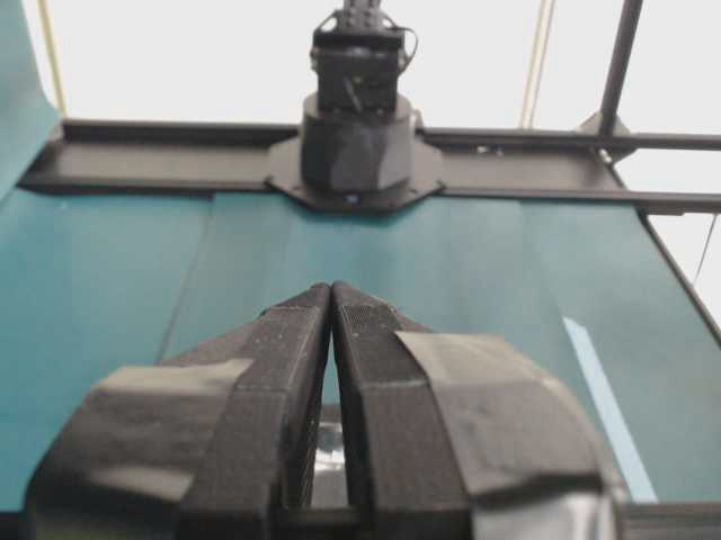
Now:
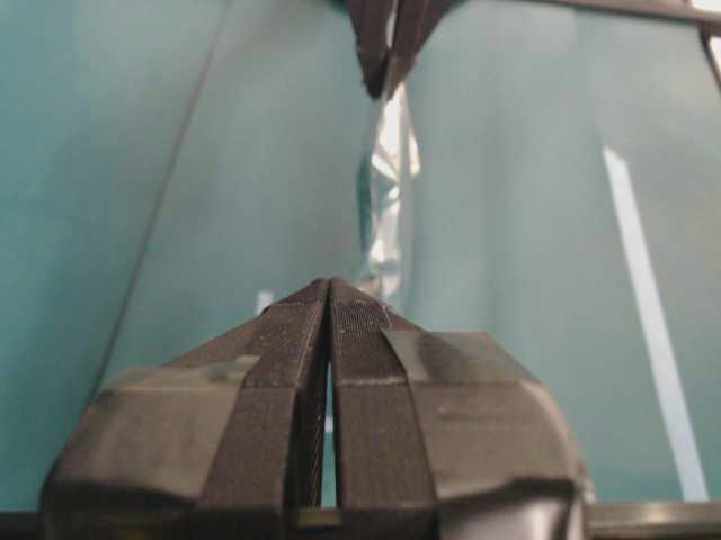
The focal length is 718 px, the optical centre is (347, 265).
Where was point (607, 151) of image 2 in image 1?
[567, 320]
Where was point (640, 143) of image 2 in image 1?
[596, 310]
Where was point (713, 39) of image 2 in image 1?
[650, 216]
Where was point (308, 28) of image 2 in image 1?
[281, 238]
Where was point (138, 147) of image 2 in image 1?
[125, 354]
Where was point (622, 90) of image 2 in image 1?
[573, 265]
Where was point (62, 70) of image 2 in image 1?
[56, 291]
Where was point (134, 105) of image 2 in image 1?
[122, 316]
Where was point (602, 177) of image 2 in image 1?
[564, 343]
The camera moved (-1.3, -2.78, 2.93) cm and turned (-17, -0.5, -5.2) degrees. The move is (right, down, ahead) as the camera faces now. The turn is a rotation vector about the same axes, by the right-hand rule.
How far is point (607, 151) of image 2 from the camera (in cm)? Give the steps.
Match in image 1: (567, 320)
Lens distortion: small
Without the rotation = (567, 320) rotated by (17, 0.5, 5.2) degrees = (582, 125)
Shift in y = 125 - 151 = -26 px
Pixels from centre = 125 - 265 = -140 px
Depth = (focal length * move down - pixels from centre * move ahead) / shift = (718 * (-2.78) - (-140) * 2.93) / (-26) = (-1996.04 - (-410.2)) / (-26) = -1585.84 / (-26) = 61.0 cm
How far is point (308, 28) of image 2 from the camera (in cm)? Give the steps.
Match in image 1: (281, 238)
Lens distortion: small
Without the rotation = (281, 238) rotated by (17, 0.5, 5.2) degrees = (297, 10)
Shift in y = 10 - 28 = -18 px
Pixels from centre = 10 - 265 = -255 px
Depth = (focal length * move down - pixels from centre * move ahead) / shift = (718 * (-2.78) - (-255) * 2.93) / (-18) = (-1996.04 - (-747.15)) / (-18) = -1248.89 / (-18) = 69.4 cm
